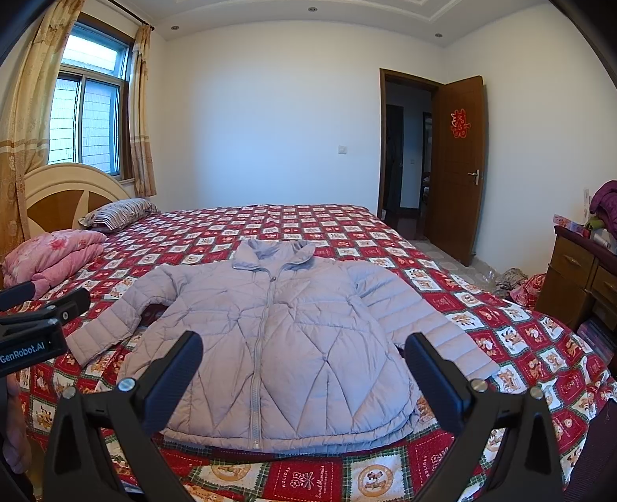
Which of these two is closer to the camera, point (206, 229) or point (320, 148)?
point (206, 229)

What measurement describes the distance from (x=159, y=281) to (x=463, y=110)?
9.316 feet

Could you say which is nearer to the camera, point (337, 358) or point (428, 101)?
point (337, 358)

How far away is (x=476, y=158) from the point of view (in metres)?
1.827

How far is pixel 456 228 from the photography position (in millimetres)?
2310

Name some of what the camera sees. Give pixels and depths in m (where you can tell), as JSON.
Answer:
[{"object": "jacket", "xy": [269, 342], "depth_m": 0.368}, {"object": "purple garment", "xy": [609, 204]}]

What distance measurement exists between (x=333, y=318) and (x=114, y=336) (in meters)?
0.474

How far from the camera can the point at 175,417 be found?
0.241 metres

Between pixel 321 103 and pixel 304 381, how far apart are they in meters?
2.558

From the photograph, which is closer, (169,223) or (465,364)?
(465,364)

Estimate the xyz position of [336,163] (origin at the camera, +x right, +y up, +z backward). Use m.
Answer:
(0.296, 0.931, -2.450)

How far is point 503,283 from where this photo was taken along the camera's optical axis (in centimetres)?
147.1

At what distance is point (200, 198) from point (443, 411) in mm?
2690

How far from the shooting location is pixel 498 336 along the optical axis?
1.266ft

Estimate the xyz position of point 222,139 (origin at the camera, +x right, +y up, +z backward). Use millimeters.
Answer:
(-873, 1165, -2196)

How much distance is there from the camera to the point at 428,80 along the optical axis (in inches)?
81.80

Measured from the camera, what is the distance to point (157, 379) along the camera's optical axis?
67 millimetres

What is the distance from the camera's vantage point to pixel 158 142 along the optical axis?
6.669 ft
